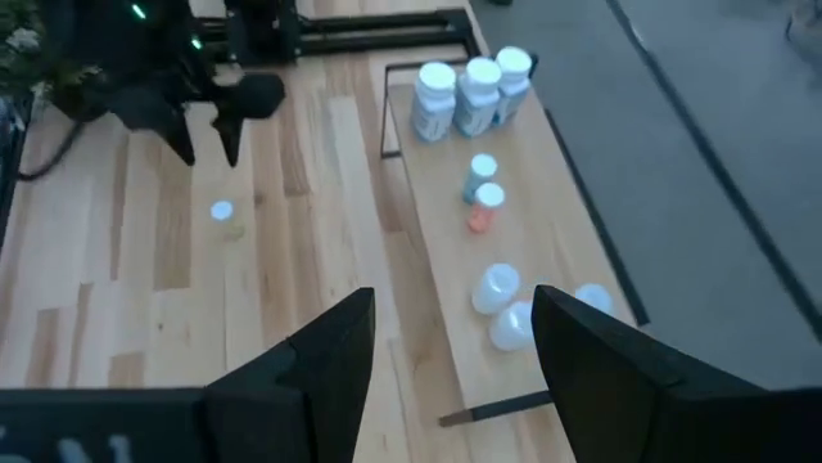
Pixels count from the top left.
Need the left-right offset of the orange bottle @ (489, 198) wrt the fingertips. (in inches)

Something like 2.5 in right.

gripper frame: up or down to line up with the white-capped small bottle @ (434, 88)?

Shift up.

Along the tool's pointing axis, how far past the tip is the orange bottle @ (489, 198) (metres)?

The orange bottle @ (489, 198) is 0.301 m ahead.

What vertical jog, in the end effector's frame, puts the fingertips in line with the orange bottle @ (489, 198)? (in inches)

The gripper should go 2.2 in down.

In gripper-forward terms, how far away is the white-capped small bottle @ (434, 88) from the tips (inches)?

Estimated 14.5 in.

